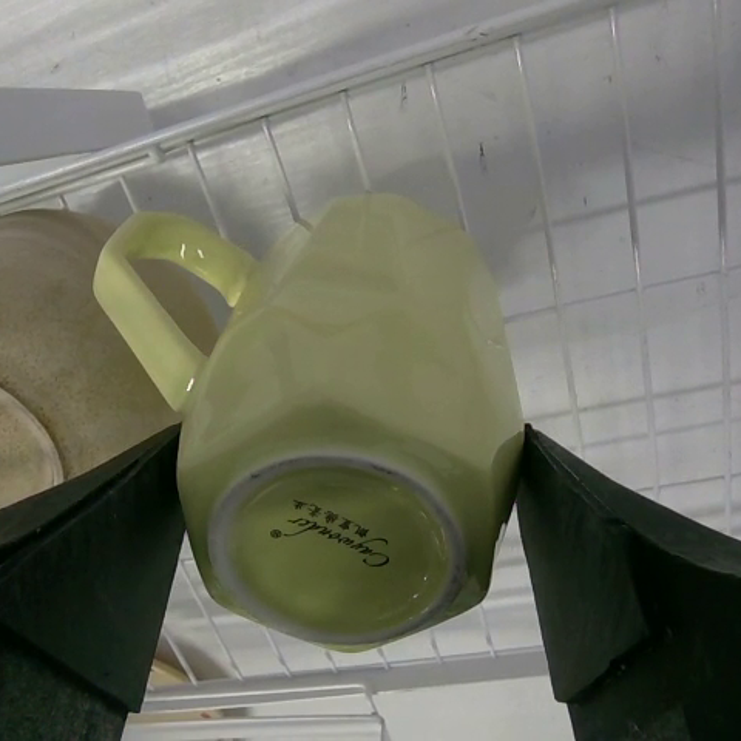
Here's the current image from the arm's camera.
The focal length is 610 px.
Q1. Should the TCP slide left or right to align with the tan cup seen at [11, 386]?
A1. left

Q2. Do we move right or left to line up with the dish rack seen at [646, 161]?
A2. right

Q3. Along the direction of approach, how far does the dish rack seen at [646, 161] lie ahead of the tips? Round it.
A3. 0.12 m

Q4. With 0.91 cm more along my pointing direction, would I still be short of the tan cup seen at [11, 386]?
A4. yes

